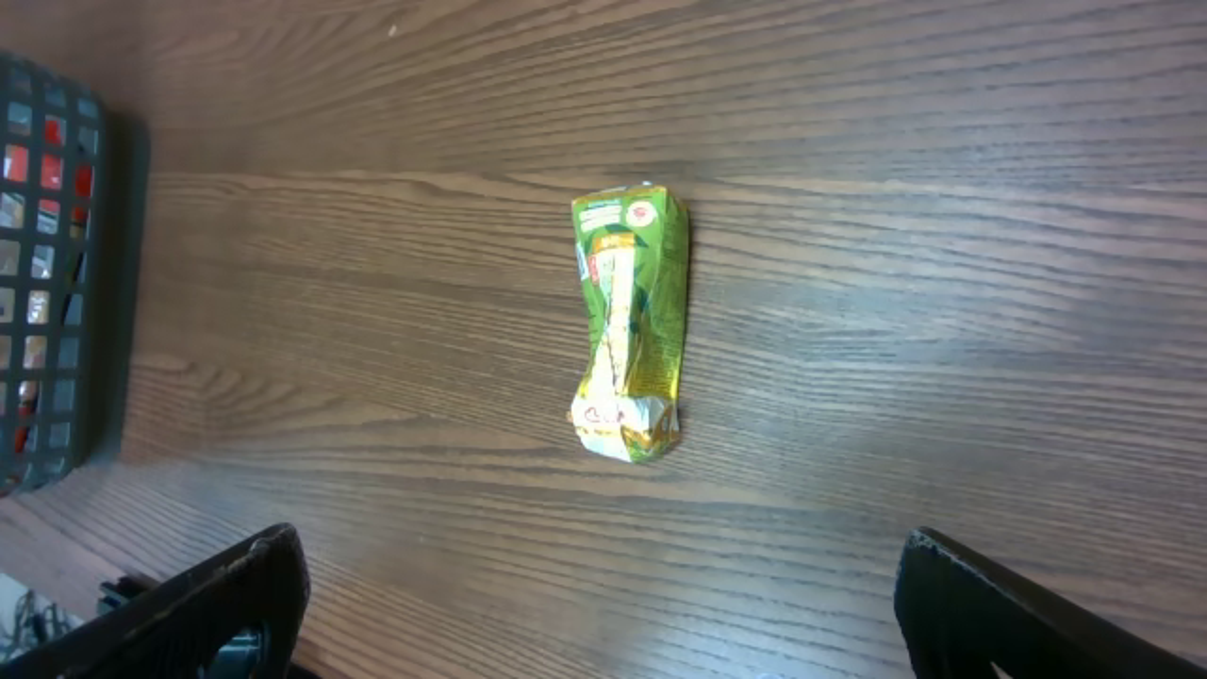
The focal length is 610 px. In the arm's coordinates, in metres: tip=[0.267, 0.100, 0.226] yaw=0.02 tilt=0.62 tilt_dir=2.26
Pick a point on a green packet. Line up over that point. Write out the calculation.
Green packet: at (630, 217)
Spot straight below the gripper: (787, 424)
Error right in the image ≈ -0.070 m
Error up in the image ≈ 0.103 m
Image right, in the arm's axes = (cos(yaw), sin(yaw)) = (cos(0.02), sin(0.02)) = (1.000, 0.020)
Image up, in the arm's axes = (-sin(yaw), cos(yaw)) = (-0.020, 1.000)
Move = error right · image right + error up · image up = -0.070 · (1.000, 0.020) + 0.103 · (-0.020, 1.000) = (-0.072, 0.102) m
New position = tip + move = (0.267, 0.100) + (-0.072, 0.102) = (0.195, 0.202) m
Length of the move = √((-0.072)² + 0.102²) = 0.125 m
Lined up before the move (within 0.02 m)? 0.125 ≥ 0.02, so no
